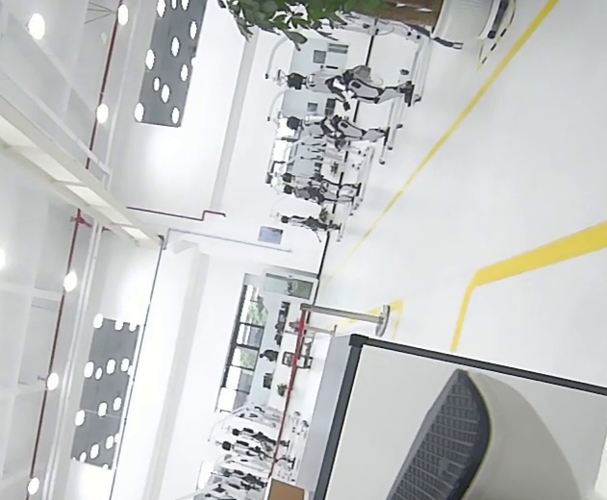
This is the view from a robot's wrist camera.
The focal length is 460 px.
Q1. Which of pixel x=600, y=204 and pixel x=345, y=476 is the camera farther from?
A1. pixel x=600, y=204

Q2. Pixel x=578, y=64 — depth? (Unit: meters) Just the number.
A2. 2.47

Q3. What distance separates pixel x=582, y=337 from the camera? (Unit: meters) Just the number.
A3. 1.80

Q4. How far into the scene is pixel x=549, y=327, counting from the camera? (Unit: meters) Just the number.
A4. 2.00

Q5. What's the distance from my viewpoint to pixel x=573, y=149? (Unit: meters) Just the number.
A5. 2.29

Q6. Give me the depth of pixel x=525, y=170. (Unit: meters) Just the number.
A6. 2.68

